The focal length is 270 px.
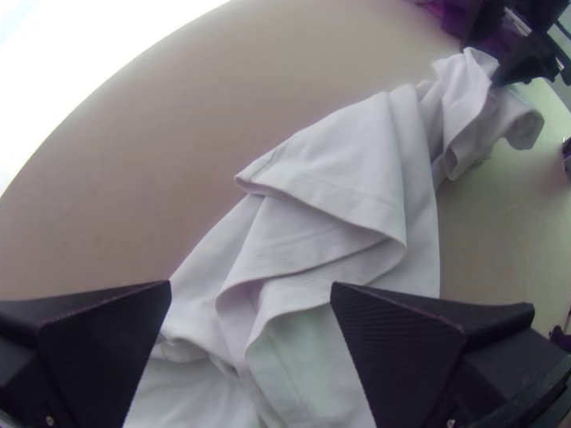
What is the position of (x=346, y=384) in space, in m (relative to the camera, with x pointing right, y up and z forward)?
(0.050, -0.129, 0.176)

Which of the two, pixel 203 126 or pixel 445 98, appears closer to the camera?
pixel 445 98

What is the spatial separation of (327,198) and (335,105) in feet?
0.478

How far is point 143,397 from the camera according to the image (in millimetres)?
179

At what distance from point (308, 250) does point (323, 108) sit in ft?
0.560

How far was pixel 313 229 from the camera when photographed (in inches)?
7.87

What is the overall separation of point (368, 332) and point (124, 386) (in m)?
0.080

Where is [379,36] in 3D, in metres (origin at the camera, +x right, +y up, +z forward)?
(0.155, 0.272, 0.343)

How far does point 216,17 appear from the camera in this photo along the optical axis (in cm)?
34.4

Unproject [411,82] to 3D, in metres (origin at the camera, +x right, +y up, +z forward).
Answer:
(0.176, 0.177, 0.313)

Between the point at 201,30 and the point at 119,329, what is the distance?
0.418 meters

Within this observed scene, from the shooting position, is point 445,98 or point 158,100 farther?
point 158,100

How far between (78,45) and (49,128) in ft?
0.549

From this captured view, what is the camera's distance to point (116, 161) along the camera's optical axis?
0.840ft

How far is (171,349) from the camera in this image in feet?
0.635

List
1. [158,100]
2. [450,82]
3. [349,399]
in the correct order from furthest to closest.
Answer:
1. [158,100]
2. [450,82]
3. [349,399]

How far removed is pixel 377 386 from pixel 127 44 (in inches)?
20.12

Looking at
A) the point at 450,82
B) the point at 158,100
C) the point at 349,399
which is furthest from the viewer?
the point at 158,100

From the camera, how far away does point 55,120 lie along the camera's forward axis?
11.09 inches

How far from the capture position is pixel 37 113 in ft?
0.952

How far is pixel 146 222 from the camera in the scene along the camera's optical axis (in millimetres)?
237

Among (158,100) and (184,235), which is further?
(158,100)

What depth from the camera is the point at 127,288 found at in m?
0.075
